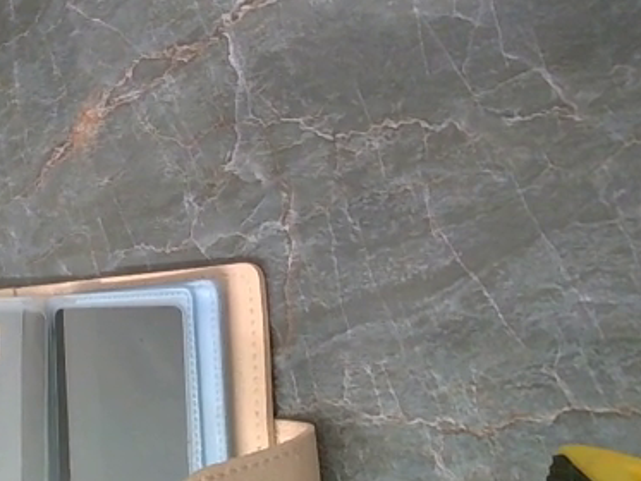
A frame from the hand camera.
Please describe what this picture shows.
The picture shows an open tan holder with clear, light-blue-edged sleeves lying on a grey, marble-patterned surface, with part of a yellow and black object visible in the lower right corner.
How far does the hand need to go straight ahead to be even with the holder located at column 253, row 368? Use centimetres.
7.4 cm ahead.
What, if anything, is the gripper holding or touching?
Nothing that can be seen.
What lateral offset separates the holder located at column 253, row 368 from the gripper's fingertips? Use centimetres.
0.3 cm left.
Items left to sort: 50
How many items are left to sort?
50 items.
